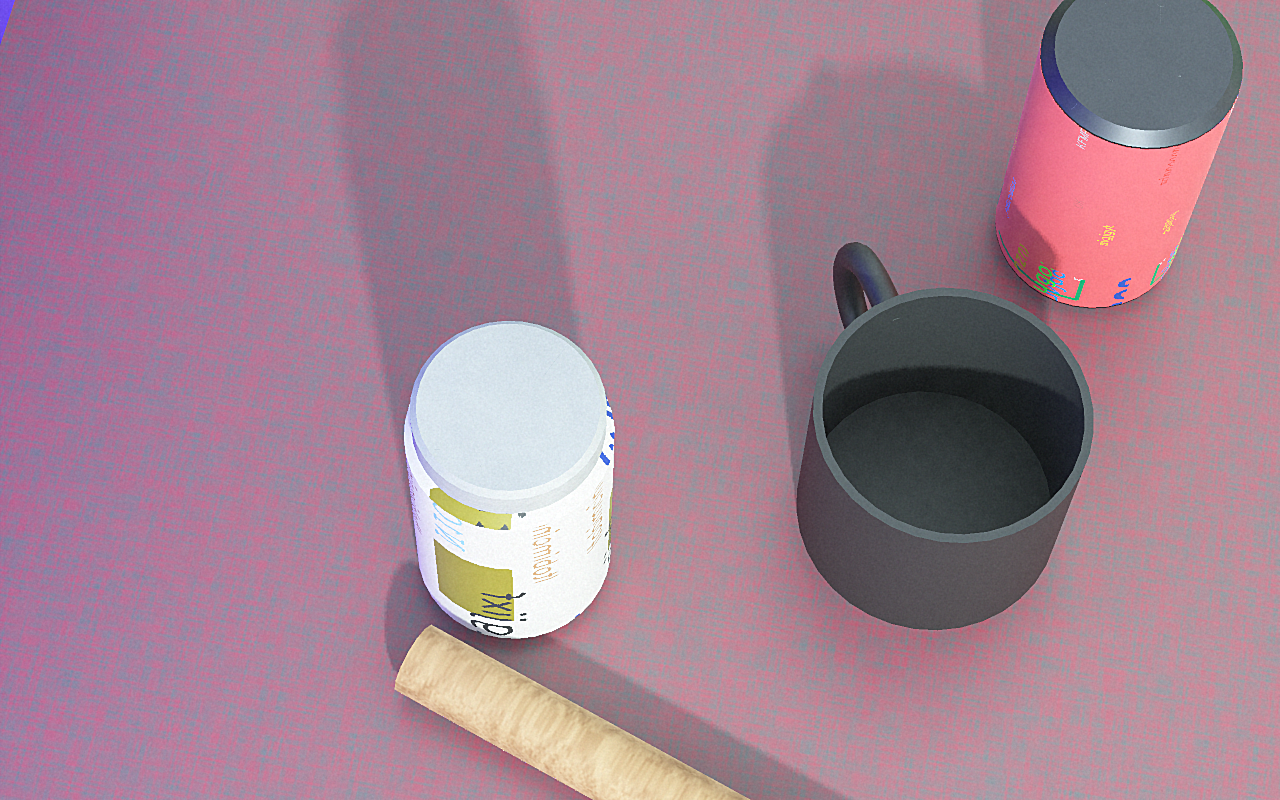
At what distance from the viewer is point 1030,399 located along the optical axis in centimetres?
101.4

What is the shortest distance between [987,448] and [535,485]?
0.204 meters

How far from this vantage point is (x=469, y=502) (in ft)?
2.981

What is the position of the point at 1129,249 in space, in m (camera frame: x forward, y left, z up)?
(1.021, -0.167, 0.051)

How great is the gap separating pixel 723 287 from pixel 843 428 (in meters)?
0.070

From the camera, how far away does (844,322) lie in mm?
1034

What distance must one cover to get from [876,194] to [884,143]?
0.85 inches

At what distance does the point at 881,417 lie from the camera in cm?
104.1

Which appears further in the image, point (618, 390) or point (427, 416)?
point (618, 390)

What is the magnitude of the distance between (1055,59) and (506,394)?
213 millimetres

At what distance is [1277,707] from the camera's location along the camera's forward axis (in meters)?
1.003

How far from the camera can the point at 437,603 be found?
1.006m

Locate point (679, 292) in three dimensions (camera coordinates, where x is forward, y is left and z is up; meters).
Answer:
(1.064, -0.014, 0.038)

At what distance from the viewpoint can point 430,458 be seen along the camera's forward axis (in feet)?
2.968

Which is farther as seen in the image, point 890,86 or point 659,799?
point 890,86

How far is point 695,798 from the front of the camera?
95.9 centimetres

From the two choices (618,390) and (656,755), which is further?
(618,390)
